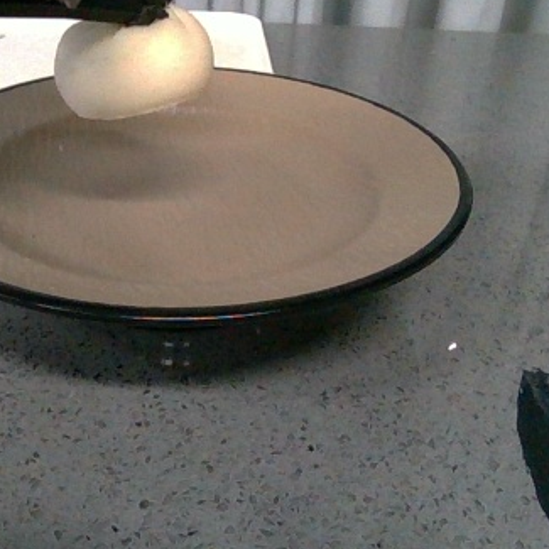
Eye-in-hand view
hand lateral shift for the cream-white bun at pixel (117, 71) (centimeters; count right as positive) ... -3.2
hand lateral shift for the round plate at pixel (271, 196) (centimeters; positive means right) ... 3.3
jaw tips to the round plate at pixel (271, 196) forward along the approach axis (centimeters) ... 19.1
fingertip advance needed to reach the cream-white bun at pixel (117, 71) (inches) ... 7.3
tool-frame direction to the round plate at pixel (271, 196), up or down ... down
